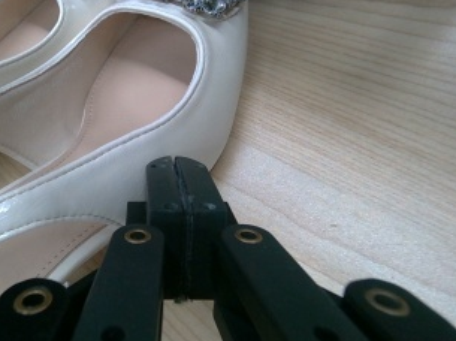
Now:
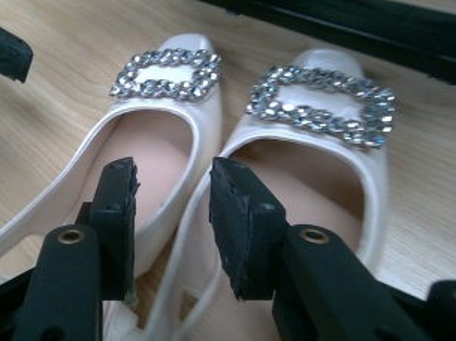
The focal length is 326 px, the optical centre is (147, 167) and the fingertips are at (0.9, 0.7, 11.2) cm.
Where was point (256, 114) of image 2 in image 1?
out of view
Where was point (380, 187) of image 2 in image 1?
[215, 56]
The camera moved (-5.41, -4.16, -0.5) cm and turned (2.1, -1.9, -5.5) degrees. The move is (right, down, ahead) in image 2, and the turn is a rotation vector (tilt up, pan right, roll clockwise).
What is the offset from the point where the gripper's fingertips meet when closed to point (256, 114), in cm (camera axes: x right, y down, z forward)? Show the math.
Same point in image 1: out of view, so can't triangulate
Estimated depth: about 14.4 cm
Right of the camera = (x - centre x) * depth / focal length = (256 - 147) * 14.4 / 326 = 4.8 cm
Down from the camera = (y - centre y) * depth / focal length = (114 - 167) * 14.4 / 326 = -2.3 cm
From the fingertips = (right, down, depth) - fingertips = (4.8, -2.3, 14.4) - (0.9, 0.7, 11.2) = (3.9, -3.0, 3.2) cm
Between the fingers? no
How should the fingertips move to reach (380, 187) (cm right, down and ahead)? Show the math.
Same point in image 1: (215, 56)
Lens distortion: small
With the camera's turn undone = (215, 56) rotated by (-2.1, 1.9, 5.5) degrees = (235, 76)
Shift in x = 235 - 380 = -145 px
Pixels from centre = 235 - 147 = 88 px
Depth = (focal length * move right - pixels from centre * move ahead) / shift = (326 * (-5.41) - 88 * (-0.5)) / (-145) = (-1763.66 - (-44)) / (-145) = -1719.66 / (-145) = 11.9 cm
Right of the camera = (x - centre x) * depth / focal length = (380 - 147) * 11.9 / 326 = 8.5 cm
Down from the camera = (y - centre y) * depth / focal length = (187 - 167) * 11.9 / 326 = 0.7 cm
From the fingertips = (right, down, depth) - fingertips = (8.5, 0.7, 11.9) - (0.9, 0.7, 11.2) = (7.6, 0.0, 0.7) cm
Between the fingers? no
